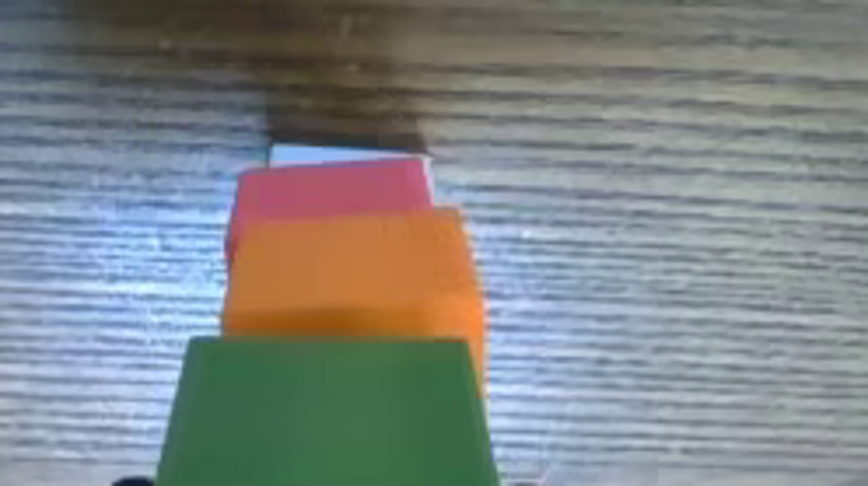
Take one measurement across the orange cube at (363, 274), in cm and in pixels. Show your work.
True size ≈ 2.8 cm
Edges: (239, 254), (481, 294)
Size in the image = √((481 − 239)² + (294 − 254)²) = 245 px
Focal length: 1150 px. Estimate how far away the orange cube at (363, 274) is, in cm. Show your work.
Distance = focal length × true size / size in the image = 1150 × 2.8 / 245 = 13.1 cm
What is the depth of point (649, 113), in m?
0.186
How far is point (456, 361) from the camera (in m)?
0.106
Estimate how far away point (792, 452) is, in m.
0.207
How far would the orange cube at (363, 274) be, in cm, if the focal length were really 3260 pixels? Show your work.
Distance = focal length × true size / size in the image = 3260 × 2.8 / 245 = 37.3 cm
